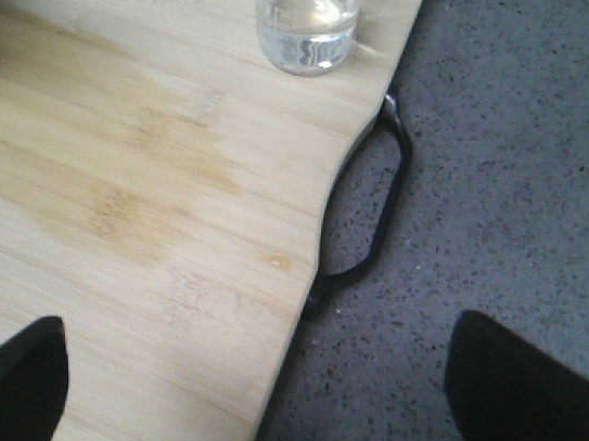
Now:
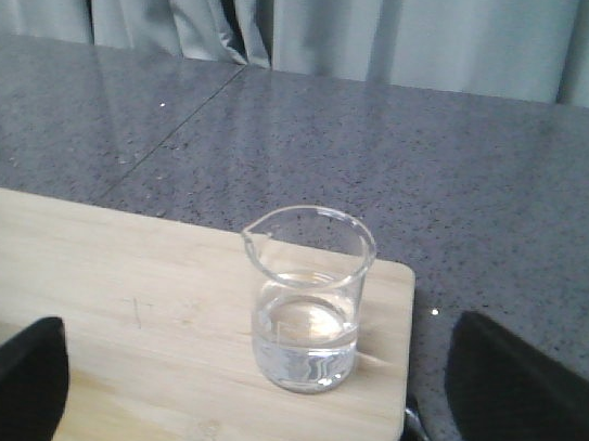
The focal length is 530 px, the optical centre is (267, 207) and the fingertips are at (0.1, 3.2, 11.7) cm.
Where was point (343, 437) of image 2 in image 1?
[324, 113]
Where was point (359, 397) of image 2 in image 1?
[347, 82]
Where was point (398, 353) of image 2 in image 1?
[394, 45]
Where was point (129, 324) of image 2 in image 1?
out of view
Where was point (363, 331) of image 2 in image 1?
[366, 21]
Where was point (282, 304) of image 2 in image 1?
out of view
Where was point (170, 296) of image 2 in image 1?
out of view
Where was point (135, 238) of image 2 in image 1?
out of view
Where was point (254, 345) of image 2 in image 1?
[257, 27]
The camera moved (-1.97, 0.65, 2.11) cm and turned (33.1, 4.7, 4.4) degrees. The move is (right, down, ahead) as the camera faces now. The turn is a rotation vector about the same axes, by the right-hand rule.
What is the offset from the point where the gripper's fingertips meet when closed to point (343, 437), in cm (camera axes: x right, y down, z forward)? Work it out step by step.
Match in image 1: (324, 113)
Lens distortion: small
Without the rotation = (324, 113) rotated by (-33.1, -4.7, -4.4) degrees = (286, 429)
Shift in x = 286 - 343 = -57 px
Pixels from centre = 286 - 267 = 19 px
Depth = (focal length * move right - pixels from centre * move ahead) / shift = (530 * (-1.97) - 19 * 2.11) / (-57) = (-1044.1 - 40.09) / (-57) = -1084.19 / (-57) = 19.0 cm
Right of the camera = (x - centre x) * depth / focal length = (343 - 267) * 19.0 / 530 = 2.7 cm
Down from the camera = (y - centre y) * depth / focal length = (437 - 207) * 19.0 / 530 = 8.2 cm
Offset = (right, down, depth) - fingertips = (2.7, 8.2, 19.0) - (0.1, 3.2, 11.7) = (2.6, 5.0, 7.3) cm
Is that point where the fingertips would close? no
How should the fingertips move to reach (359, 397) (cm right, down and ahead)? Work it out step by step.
Match in image 1: (347, 82)
Lens distortion: small
Without the rotation = (347, 82) rotated by (-33.1, -4.7, -4.4) degrees = (306, 393)
Shift in x = 306 - 359 = -53 px
Pixels from centre = 306 - 267 = 39 px
Depth = (focal length * move right - pixels from centre * move ahead) / shift = (530 * (-1.97) - 39 * 2.11) / (-53) = (-1044.1 - 82.29) / (-53) = -1126.39 / (-53) = 21.3 cm
Right of the camera = (x - centre x) * depth / focal length = (359 - 267) * 21.3 / 530 = 3.7 cm
Down from the camera = (y - centre y) * depth / focal length = (397 - 207) * 21.3 / 530 = 7.6 cm
Offset = (right, down, depth) - fingertips = (3.7, 7.6, 21.3) - (0.1, 3.2, 11.7) = (3.6, 4.4, 9.6) cm
Is that point where the fingertips would close? no
